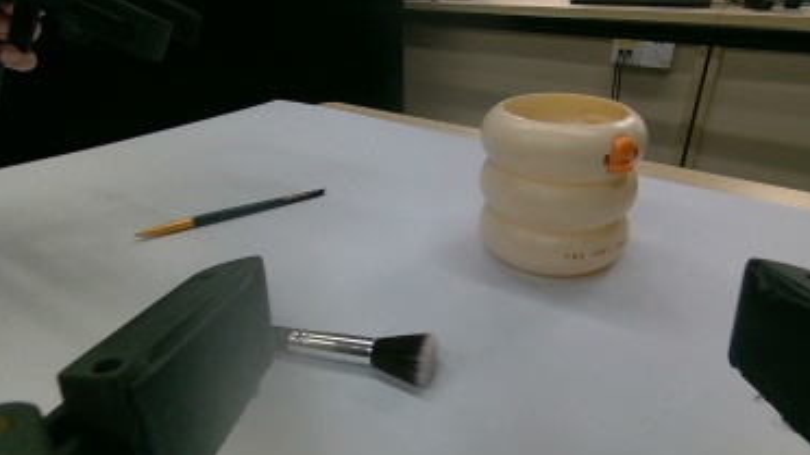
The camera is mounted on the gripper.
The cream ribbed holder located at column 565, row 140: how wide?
0.097 metres
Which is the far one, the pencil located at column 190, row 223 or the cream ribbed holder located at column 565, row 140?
The pencil
